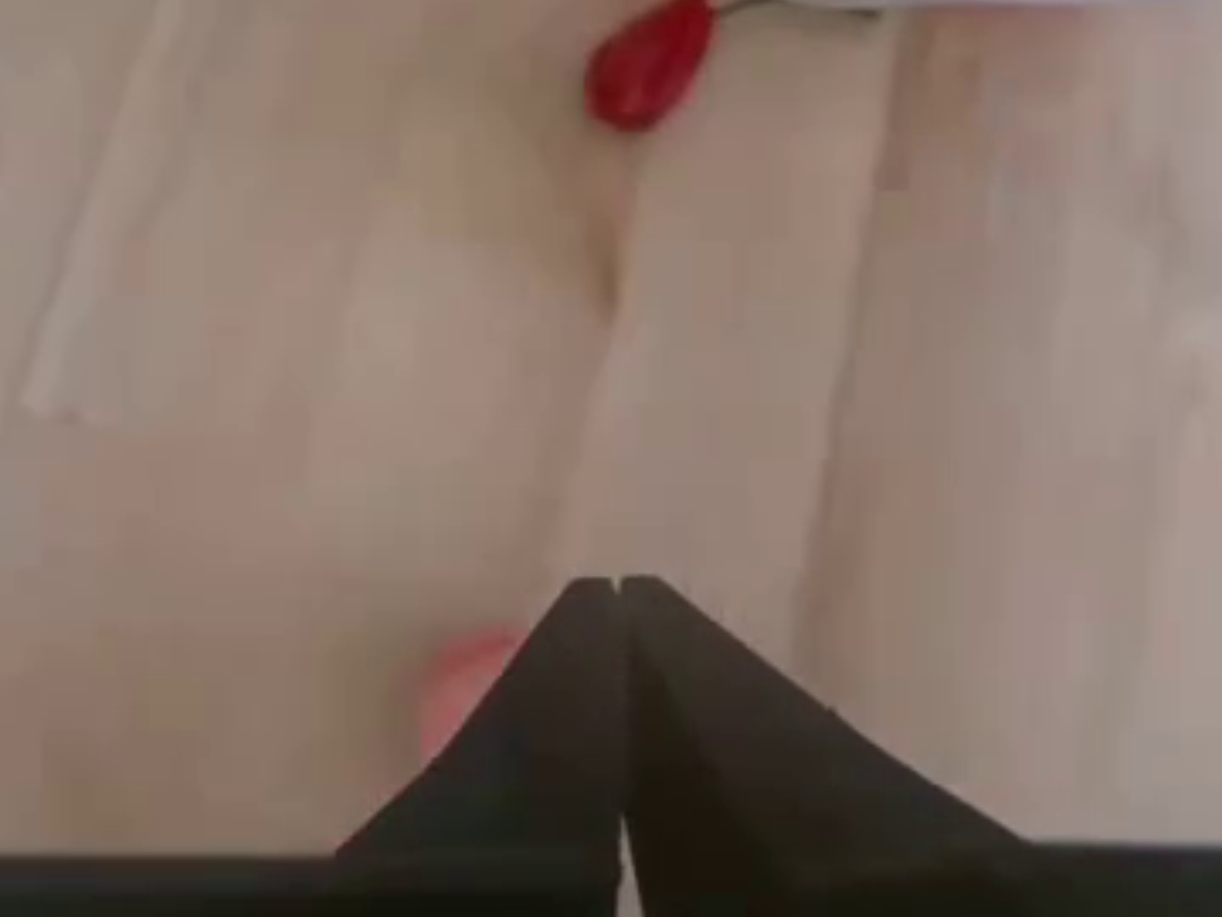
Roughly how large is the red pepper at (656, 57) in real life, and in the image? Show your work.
True size ~ 3.2 cm
Endpoints: (594, 119), (712, 2)
Size in the image = sqrt((712 - 594)**2 + (119 - 2)**2) = 166 px
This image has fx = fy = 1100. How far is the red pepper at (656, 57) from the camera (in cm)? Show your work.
Distance from the camera = focal length * true size / size in the image = 1100 * 3.2 / 166 = 21.2 cm
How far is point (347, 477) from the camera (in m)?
0.18
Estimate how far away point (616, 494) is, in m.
0.19
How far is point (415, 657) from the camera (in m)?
0.18
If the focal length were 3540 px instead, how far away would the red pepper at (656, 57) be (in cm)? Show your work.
Distance from the camera = focal length * true size / size in the image = 3540 * 3.2 / 166 = 68.2 cm
